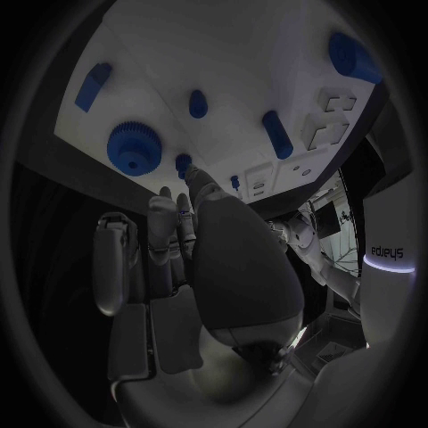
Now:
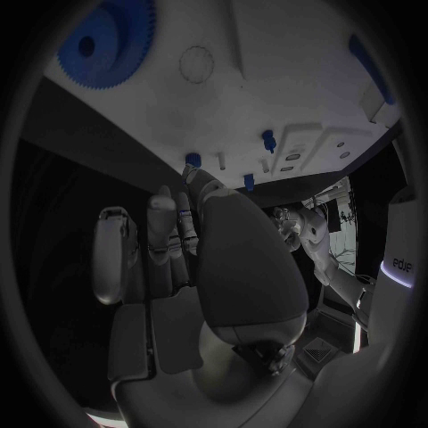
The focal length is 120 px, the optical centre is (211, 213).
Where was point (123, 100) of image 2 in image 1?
[146, 176]
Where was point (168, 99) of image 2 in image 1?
[170, 174]
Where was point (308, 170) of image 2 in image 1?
[280, 189]
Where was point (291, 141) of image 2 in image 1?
[251, 178]
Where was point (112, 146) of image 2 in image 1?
[136, 195]
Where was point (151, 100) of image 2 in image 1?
[161, 175]
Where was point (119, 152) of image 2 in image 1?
[141, 198]
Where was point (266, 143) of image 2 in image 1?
[233, 183]
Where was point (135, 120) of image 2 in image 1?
[152, 184]
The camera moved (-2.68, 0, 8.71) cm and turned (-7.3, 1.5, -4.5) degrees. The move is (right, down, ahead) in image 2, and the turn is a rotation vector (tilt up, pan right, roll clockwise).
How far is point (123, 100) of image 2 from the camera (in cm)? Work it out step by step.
Match in image 1: (146, 176)
Lens distortion: too large to triangulate
Depth ≈ 6.3 cm
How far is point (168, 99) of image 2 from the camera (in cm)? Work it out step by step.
Match in image 1: (170, 174)
Lens distortion: too large to triangulate
Depth ≈ 7.7 cm
